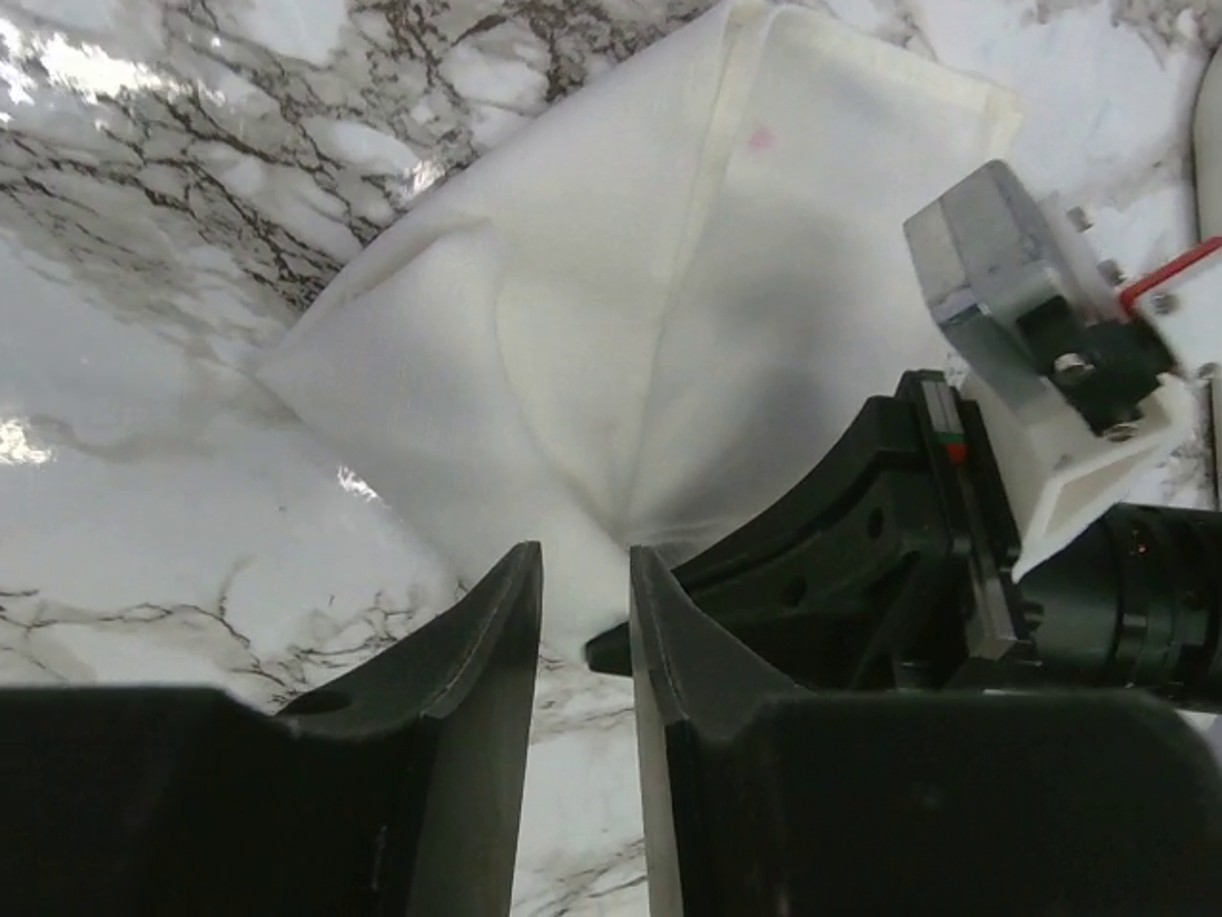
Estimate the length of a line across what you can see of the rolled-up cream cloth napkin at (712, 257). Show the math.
Physical span ≈ 21.8 cm
Edge pixels: (400, 511), (945, 69)
Span in pixels = sqrt((945 - 400)^2 + (511 - 69)^2) = 702 px
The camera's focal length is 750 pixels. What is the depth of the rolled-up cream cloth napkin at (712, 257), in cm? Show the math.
Distance = focal length * physical span / span in pixels = 750 * 21.8 / 702 = 23.3 cm
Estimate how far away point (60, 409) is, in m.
0.17
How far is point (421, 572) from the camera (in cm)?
22.4
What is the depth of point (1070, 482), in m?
0.15
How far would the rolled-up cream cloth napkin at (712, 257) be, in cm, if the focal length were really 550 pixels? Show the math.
Distance = focal length * physical span / span in pixels = 550 * 21.8 / 702 = 17.1 cm
